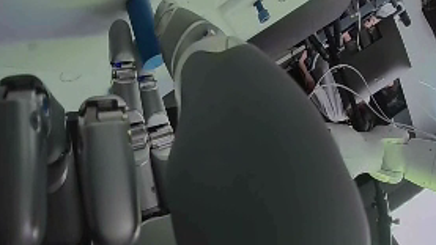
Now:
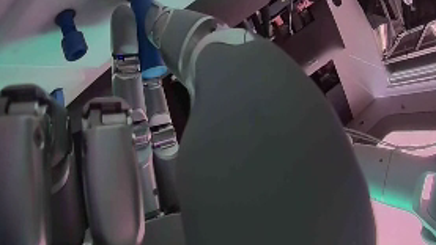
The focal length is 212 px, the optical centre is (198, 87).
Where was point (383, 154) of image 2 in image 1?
[431, 145]
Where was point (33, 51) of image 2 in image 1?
[234, 16]
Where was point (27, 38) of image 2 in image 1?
[239, 8]
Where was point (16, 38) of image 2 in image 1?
[236, 7]
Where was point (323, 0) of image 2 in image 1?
[390, 18]
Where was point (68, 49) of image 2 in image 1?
[261, 17]
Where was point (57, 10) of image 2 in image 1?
out of view
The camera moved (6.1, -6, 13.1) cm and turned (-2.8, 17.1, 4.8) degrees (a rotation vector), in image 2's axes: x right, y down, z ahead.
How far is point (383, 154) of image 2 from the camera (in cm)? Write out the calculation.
Match in image 1: (431, 145)
Lens distortion: too large to triangulate
Estimated depth ≈ 30.5 cm
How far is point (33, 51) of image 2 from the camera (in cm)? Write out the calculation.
Match in image 1: (234, 16)
Lens distortion: too large to triangulate
Estimated depth ≈ 10.2 cm
